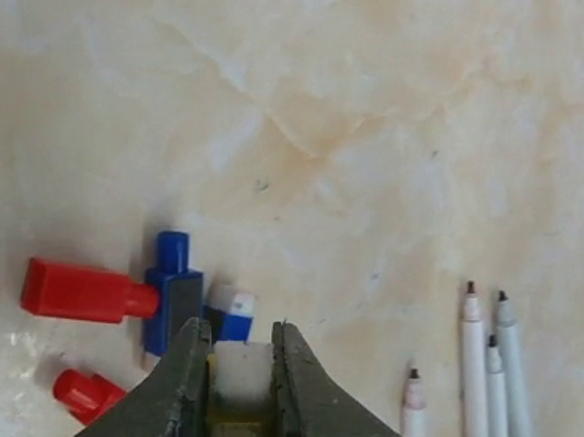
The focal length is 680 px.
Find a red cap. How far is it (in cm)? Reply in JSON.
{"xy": [70, 291], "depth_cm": 16.6}
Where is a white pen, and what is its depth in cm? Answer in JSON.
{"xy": [507, 325], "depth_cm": 30.7}
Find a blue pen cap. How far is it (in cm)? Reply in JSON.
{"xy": [172, 242], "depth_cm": 18.6}
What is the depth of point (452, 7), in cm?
25.8
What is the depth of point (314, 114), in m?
0.223
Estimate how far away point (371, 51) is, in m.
0.235
